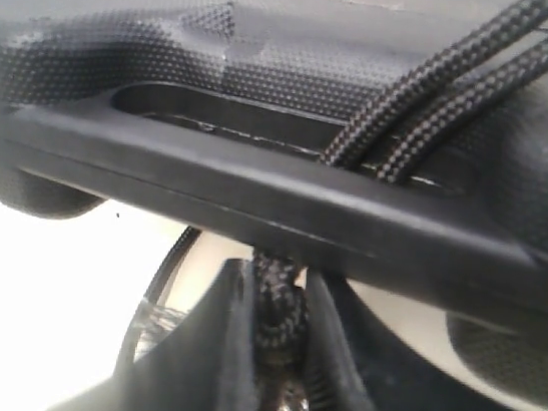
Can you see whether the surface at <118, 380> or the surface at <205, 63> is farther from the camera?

the surface at <205, 63>

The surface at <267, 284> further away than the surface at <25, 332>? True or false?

false

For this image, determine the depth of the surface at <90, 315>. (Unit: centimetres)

approximately 26.9 centimeters

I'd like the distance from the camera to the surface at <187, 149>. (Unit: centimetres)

approximately 10.2 centimeters

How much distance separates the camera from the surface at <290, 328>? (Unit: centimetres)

approximately 10.3 centimeters

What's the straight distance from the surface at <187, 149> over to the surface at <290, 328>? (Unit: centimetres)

approximately 4.2 centimeters

